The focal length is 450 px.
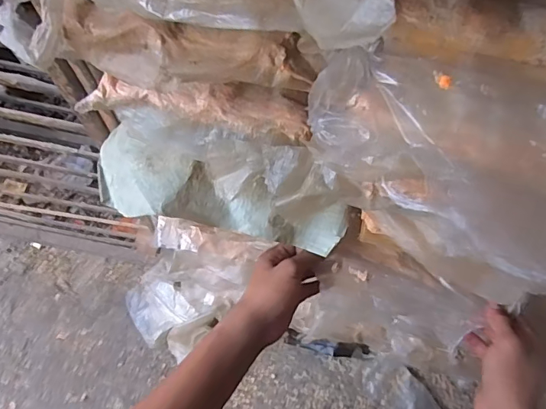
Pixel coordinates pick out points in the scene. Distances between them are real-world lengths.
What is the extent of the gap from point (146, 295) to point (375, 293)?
3.255 ft

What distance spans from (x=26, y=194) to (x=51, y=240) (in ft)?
0.61

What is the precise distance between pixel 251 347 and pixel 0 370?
1.22 m

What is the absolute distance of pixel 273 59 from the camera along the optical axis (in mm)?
318

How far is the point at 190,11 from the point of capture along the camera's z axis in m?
0.24

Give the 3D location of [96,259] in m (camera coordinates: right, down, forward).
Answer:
(-0.552, 0.171, 1.425)

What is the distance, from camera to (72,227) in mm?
1444

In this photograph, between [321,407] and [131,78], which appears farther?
[321,407]

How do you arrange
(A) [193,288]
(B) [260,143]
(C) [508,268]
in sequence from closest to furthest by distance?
(C) [508,268]
(B) [260,143]
(A) [193,288]

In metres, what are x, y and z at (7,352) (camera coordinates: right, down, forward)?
(-0.783, 0.437, 1.340)

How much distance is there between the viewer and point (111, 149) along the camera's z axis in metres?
0.49

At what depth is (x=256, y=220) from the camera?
46.2 cm

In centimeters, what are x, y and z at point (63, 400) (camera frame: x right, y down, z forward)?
(-59.4, 55.6, 128.8)

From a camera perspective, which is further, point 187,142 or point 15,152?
point 15,152

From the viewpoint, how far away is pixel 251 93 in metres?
0.41

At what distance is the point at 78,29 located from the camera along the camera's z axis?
0.33m

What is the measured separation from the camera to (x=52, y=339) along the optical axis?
4.450ft

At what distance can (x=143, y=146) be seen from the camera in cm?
47.4

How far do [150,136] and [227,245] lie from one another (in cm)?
36.2

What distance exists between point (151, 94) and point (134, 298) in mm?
1097

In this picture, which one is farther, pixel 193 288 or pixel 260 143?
pixel 193 288

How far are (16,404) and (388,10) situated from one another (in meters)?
1.50

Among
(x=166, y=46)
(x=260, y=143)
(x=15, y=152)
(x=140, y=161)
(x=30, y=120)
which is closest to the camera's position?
(x=166, y=46)
